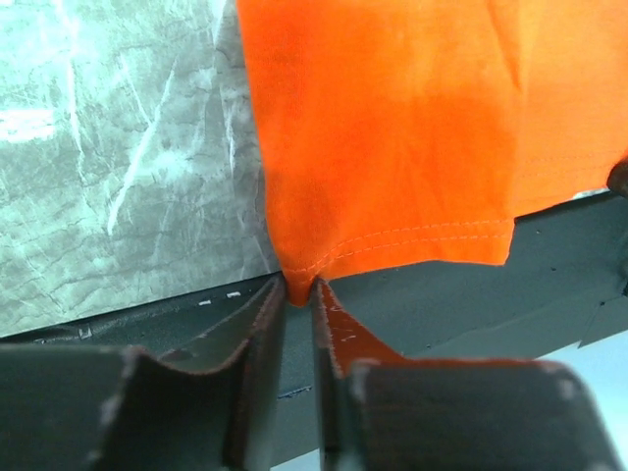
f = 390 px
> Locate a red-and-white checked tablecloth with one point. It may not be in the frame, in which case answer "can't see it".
can't see it
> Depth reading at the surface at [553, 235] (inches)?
8.1
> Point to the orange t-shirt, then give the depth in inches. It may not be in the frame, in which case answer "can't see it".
[392, 128], 5.2 inches
